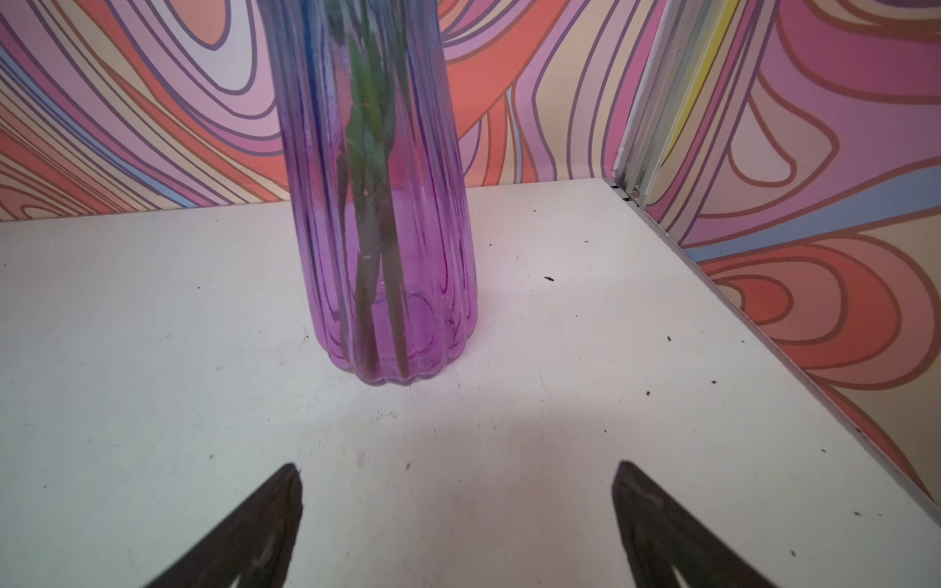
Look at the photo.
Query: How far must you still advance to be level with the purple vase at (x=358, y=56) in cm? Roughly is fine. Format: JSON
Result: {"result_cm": 7}
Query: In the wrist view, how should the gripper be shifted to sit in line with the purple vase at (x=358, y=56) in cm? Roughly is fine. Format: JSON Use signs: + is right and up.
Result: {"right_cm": -3, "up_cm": 10}
